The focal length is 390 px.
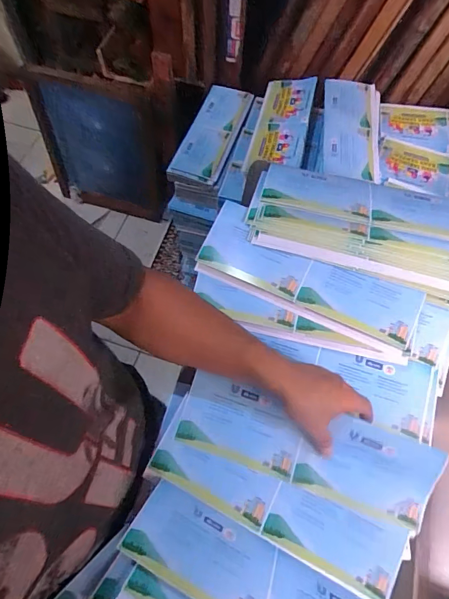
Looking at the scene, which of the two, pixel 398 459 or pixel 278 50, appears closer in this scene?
pixel 398 459

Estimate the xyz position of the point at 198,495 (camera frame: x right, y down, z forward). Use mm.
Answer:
(-31, 235, 464)

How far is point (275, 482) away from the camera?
0.47 metres

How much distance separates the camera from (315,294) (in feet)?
1.73

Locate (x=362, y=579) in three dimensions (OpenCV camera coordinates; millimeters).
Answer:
(155, 314, 432)

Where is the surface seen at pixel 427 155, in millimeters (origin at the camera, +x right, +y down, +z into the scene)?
(457, -324, 869)

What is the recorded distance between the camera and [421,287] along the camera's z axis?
516mm

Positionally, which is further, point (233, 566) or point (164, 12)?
point (164, 12)

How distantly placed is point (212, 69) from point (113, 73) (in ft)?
1.10

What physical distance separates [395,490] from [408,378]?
0.15 meters

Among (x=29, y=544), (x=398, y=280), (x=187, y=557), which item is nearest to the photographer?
(x=29, y=544)

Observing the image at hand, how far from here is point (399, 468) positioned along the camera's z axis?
451 millimetres

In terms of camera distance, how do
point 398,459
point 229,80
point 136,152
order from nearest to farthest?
point 398,459 < point 229,80 < point 136,152

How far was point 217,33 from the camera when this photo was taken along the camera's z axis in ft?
3.63

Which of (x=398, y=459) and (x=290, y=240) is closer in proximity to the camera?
(x=398, y=459)

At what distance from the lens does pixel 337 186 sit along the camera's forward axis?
0.59 m

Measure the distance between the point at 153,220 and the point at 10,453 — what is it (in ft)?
5.17

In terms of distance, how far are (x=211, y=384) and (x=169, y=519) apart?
16.2 cm

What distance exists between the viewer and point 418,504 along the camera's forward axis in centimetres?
44.8

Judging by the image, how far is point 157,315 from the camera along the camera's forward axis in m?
0.43

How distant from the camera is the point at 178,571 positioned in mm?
371

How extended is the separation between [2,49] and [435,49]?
6.544 ft
